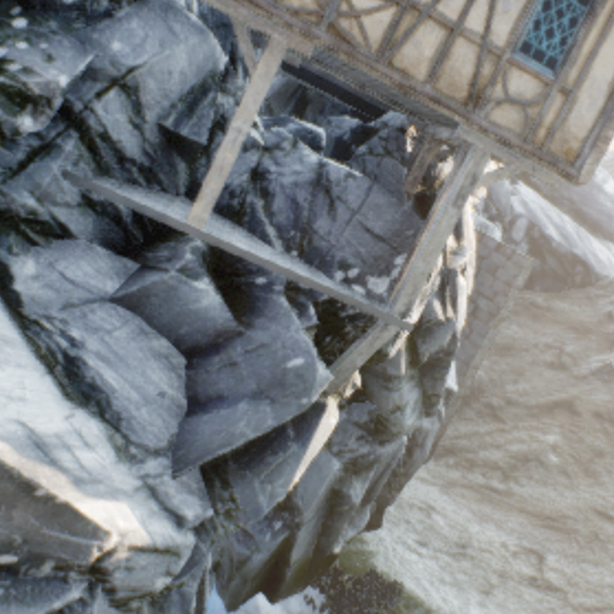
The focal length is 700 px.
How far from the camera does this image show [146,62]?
32.6ft

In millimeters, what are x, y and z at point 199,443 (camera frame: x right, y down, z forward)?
(-1383, 1807, 9899)

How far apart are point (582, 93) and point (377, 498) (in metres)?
11.3

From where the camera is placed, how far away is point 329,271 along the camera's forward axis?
1108 centimetres

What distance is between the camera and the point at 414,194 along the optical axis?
1378 cm

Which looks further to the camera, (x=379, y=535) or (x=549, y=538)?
(x=549, y=538)

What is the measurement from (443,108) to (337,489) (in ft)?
26.9

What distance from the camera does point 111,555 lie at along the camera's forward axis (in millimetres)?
8746

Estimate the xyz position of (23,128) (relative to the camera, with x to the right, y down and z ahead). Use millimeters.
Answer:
(-3562, -2314, 9360)

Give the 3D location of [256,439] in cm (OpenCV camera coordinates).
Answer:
(-65, 185, 1036)

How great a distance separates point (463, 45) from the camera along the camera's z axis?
9.39 metres

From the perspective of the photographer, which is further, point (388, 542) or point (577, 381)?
point (577, 381)

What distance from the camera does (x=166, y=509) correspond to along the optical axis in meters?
9.67

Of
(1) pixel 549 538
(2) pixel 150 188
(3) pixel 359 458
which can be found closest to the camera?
(2) pixel 150 188

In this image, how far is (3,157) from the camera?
30.5 ft

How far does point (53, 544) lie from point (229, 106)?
23.2 ft

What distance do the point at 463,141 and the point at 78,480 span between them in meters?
7.12

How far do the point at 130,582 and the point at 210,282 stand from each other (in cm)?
398

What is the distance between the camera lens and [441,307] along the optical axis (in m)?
14.3

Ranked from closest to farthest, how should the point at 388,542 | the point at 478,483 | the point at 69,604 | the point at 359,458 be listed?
the point at 69,604 → the point at 359,458 → the point at 388,542 → the point at 478,483

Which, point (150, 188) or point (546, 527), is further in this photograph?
point (546, 527)

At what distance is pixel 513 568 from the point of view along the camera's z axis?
61.3 feet

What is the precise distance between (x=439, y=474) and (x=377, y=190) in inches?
563
